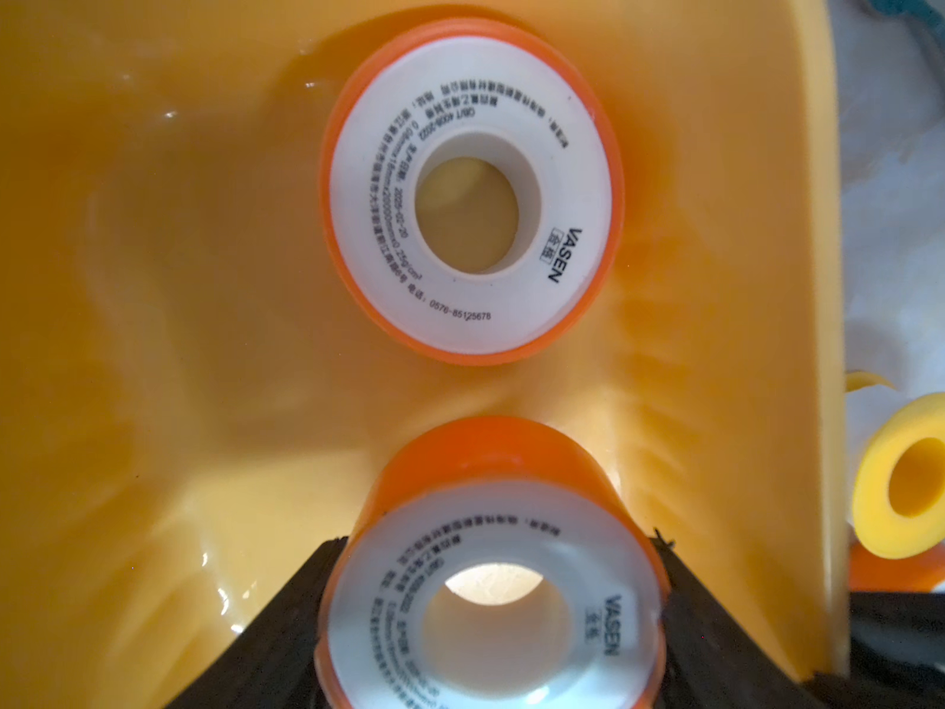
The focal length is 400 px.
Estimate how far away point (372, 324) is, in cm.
11.4
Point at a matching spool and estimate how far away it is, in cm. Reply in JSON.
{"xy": [914, 441], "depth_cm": 13.5}
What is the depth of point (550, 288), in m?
0.101
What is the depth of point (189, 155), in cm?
9.9
